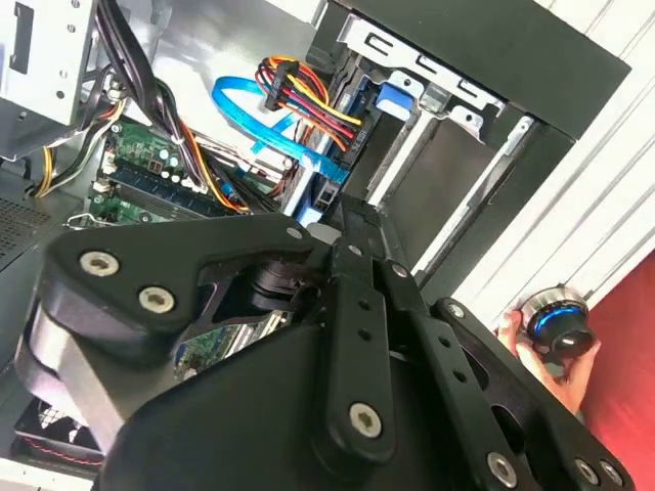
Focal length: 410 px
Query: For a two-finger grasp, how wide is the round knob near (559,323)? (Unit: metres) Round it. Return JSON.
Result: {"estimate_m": 0.07}
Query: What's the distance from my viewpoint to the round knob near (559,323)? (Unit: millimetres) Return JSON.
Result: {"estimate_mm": 437}
